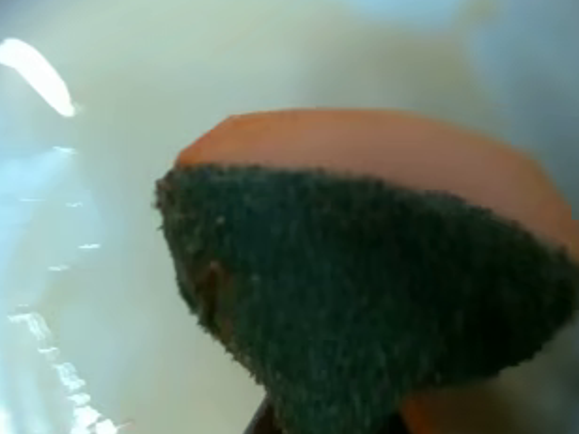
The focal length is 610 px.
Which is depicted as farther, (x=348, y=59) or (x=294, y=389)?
(x=348, y=59)

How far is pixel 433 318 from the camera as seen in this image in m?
0.071

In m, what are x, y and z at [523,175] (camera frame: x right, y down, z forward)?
(0.043, -0.008, 0.109)

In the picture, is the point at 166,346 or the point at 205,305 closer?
the point at 205,305

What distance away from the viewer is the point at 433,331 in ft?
0.235

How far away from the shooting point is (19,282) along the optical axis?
118 millimetres

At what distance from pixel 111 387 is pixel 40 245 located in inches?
1.20

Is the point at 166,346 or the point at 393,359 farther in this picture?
the point at 166,346

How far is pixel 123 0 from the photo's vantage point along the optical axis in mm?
107

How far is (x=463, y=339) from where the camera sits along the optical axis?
73 mm

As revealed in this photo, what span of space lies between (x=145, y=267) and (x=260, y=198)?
0.168 ft

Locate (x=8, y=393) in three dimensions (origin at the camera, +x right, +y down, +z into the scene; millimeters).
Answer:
(-53, 34, 121)

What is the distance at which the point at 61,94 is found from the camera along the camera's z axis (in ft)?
0.363

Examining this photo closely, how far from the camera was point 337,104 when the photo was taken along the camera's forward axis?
0.367 ft

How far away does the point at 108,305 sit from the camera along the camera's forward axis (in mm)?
118

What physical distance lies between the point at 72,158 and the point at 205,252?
50mm

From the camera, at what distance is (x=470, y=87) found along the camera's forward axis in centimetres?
11.2

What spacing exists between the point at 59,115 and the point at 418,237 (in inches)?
2.86

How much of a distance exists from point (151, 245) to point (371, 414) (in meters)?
0.058

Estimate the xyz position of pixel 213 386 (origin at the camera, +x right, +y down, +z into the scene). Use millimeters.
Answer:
(-14, 32, 119)
